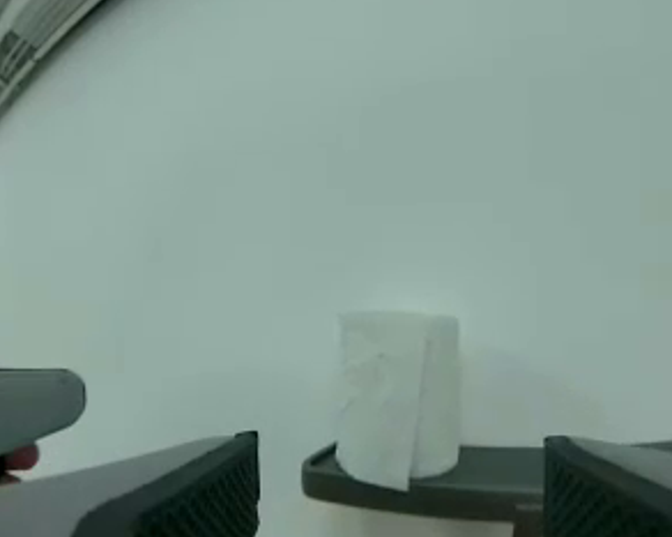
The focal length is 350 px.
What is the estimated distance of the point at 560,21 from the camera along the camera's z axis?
0.32 metres

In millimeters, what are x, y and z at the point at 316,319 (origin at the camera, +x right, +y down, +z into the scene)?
(-20, 52, 353)

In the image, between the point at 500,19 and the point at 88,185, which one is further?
the point at 88,185

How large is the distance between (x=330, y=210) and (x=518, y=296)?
0.708 ft

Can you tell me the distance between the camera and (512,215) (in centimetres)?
29.4

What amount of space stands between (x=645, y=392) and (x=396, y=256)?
10.00 inches

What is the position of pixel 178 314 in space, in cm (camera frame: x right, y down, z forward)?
(-20.8, 6.0, 44.5)

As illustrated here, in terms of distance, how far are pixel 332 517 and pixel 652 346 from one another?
32.7cm

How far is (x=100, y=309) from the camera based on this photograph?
0.54 m

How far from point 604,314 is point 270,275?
337 mm

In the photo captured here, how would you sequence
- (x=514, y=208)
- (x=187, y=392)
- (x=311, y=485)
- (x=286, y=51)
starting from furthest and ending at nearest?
(x=286, y=51) > (x=187, y=392) > (x=514, y=208) > (x=311, y=485)

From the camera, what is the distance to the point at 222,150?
497mm

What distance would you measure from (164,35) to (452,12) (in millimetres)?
754

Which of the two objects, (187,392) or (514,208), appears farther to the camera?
(187,392)

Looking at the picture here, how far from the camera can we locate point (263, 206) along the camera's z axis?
0.43 m

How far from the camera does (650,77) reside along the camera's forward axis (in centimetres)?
25.9

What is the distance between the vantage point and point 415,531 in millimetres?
255

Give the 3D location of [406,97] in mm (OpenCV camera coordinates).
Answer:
(80, -204, 382)

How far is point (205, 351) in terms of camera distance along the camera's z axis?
1.337 ft

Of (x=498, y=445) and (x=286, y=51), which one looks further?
(x=286, y=51)

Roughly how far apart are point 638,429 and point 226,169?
0.55 metres

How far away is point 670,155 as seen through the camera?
0.24 metres

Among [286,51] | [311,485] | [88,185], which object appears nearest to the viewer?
[311,485]
